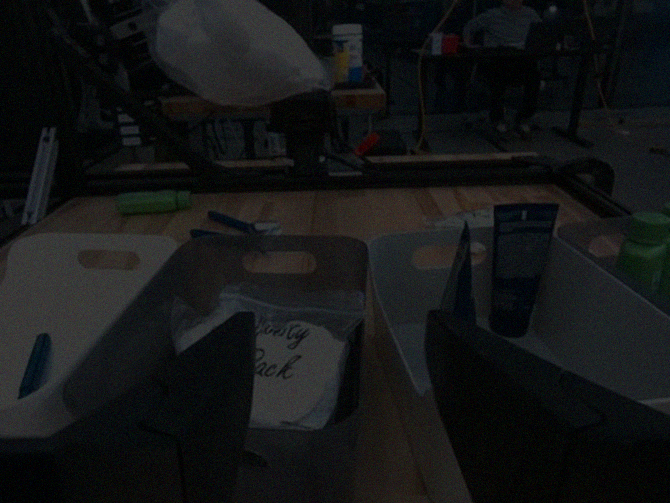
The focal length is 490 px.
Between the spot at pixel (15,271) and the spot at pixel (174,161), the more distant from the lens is the spot at pixel (174,161).
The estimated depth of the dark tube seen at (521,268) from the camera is 0.365 m.
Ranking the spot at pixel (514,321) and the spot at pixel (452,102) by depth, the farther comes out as the spot at pixel (452,102).
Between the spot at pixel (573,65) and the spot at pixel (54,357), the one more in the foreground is the spot at pixel (54,357).
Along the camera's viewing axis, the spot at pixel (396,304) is 0.391 m out.
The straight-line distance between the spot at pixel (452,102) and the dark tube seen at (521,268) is 4.278 m.
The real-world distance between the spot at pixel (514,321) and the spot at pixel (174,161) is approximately 0.623 m.
